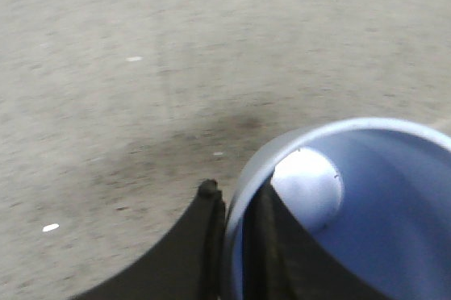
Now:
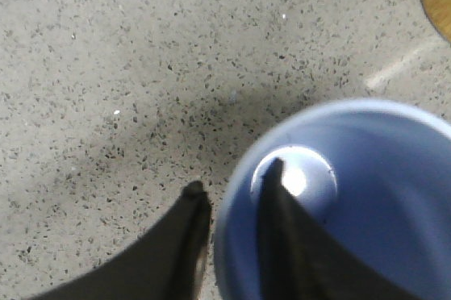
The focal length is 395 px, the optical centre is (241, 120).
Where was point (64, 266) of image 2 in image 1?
hidden
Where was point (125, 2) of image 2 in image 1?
[276, 38]
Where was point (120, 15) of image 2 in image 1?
[271, 46]
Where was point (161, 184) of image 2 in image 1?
hidden
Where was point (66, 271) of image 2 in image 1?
hidden
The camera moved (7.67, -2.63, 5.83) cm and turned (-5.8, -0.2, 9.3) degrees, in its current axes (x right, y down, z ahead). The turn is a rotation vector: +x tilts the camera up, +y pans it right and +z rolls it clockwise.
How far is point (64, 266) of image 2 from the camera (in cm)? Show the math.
In image 1: hidden, so can't triangulate
Depth ≈ 19.8 cm
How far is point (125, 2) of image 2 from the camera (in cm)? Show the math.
In image 1: (276, 38)
Lens distortion: small
Without the rotation = (276, 38) rotated by (5.8, 0.2, -9.3) degrees = (261, -9)
Disparity in x = 261 - 125 = 136 px
Pixels from centre = 261 - 241 = 20 px
Depth = (focal length · move right - pixels from centre · move ahead) / disparity = (395 · 7.67 - 20 · 5.83) / 136 = (3029.65 - 116.6) / 136 = 2913.05 / 136 = 21.4 cm
